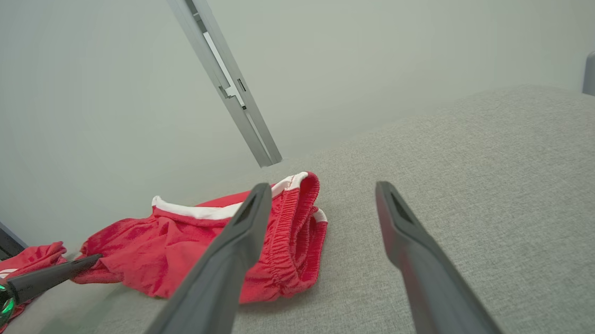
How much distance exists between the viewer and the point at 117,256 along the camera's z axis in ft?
0.990

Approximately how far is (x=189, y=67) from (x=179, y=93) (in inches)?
3.12

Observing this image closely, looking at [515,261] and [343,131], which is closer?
[515,261]

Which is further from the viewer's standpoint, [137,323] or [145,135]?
[145,135]

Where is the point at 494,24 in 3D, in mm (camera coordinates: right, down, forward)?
(495, -360, 618)

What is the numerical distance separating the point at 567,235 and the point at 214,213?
1.033 ft

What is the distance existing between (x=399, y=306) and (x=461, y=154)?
198 millimetres

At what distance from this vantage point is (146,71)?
2.298 feet

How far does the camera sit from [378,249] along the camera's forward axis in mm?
230

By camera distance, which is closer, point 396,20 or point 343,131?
point 396,20

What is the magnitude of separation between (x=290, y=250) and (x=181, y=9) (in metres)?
0.672

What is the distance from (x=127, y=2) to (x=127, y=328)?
2.293ft

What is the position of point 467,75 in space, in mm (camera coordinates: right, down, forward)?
(459, -247, 677)

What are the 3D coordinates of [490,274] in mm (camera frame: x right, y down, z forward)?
(138, 77, 175)

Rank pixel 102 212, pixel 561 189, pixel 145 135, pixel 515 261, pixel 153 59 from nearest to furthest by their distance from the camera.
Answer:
pixel 515 261, pixel 561 189, pixel 153 59, pixel 145 135, pixel 102 212

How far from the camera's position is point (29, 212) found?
0.917 metres

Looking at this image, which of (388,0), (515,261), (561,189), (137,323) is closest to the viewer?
(515,261)

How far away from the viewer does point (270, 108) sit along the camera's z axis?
0.737 metres

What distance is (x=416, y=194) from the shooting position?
26.7 centimetres

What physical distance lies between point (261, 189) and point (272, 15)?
0.648 meters

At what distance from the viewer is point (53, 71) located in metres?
0.703

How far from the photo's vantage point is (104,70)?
701 millimetres

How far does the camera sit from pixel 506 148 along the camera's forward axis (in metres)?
0.273
